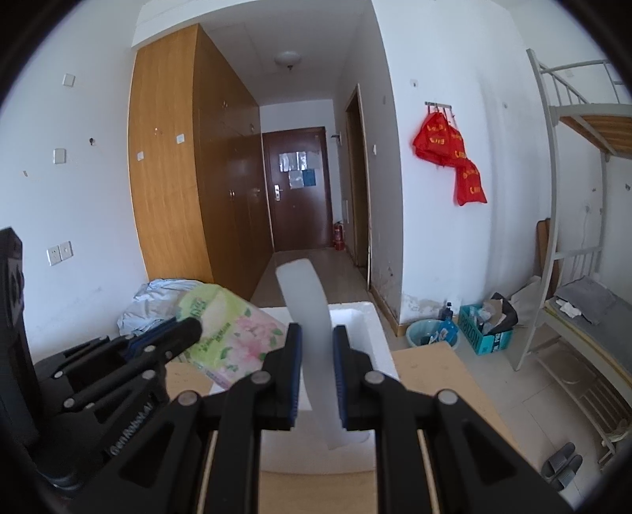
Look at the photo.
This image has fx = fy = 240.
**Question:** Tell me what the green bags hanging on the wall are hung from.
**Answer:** The hanging bags are red, not green; they hang from a hook rack.

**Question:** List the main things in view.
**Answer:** A wooden wardrobe, a brown door, red bags on a wall, a metal bunk bed, a blue basin, a teal basket, slippers, a floral packet, a white box and a black gripper are in view.

**Question:** From where the camera is, is the white foam strip seen at (313, 312) the more distant one compared to the box seen at (363, 316)? Reply YES or NO.
**Answer:** NO.

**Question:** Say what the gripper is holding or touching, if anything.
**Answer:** The gripper is holding a long, whitish, translucent object between its jaws.

